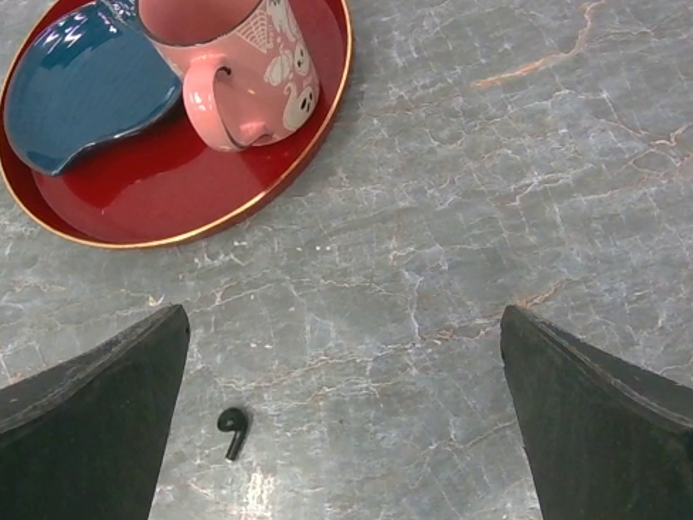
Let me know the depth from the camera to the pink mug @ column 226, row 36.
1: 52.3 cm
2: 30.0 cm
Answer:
2
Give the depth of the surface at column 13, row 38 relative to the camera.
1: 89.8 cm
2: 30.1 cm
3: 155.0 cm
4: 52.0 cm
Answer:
4
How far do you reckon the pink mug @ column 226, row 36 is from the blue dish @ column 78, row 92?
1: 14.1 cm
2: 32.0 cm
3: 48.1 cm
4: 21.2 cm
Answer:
4
